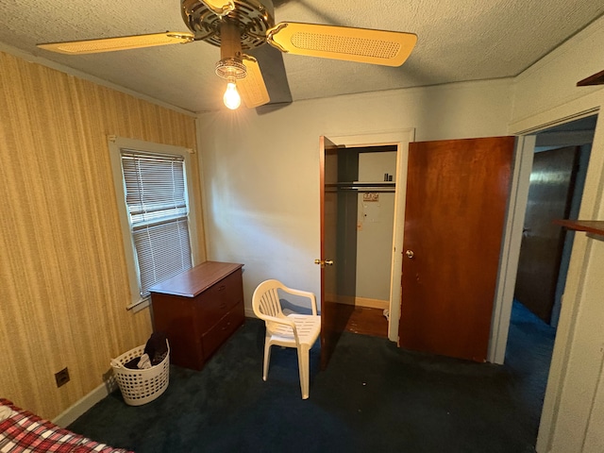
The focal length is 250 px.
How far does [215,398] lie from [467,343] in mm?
2143

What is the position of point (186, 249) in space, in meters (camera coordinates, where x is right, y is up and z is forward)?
(-1.26, -0.25, 2.71)

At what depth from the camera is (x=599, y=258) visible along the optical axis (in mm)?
1152

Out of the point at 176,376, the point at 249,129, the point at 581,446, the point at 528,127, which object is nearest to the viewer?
the point at 581,446

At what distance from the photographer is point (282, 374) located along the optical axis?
208 centimetres

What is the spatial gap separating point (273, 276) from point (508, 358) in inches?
91.6

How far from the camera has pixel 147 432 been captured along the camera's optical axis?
1.61 m

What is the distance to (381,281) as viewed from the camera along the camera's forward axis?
3.11 meters

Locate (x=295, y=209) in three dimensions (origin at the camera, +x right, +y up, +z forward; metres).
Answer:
(-0.06, 0.17, 2.60)

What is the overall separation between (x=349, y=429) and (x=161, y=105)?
3.00 metres

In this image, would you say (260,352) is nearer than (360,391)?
No

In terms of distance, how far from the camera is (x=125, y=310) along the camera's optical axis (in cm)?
204

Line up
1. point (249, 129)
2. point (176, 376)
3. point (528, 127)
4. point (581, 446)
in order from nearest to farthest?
point (581, 446), point (528, 127), point (176, 376), point (249, 129)

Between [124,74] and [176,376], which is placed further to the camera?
[176,376]

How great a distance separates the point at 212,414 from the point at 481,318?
224 cm

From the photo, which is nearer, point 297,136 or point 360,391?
point 360,391

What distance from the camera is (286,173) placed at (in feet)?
8.41

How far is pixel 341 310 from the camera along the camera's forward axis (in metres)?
3.13

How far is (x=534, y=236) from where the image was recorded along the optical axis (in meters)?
3.01

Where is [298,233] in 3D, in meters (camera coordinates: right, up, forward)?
(-0.04, -0.08, 2.64)

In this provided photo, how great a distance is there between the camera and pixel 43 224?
5.00 feet

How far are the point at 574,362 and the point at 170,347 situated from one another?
2711 mm

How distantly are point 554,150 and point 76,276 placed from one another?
459 cm
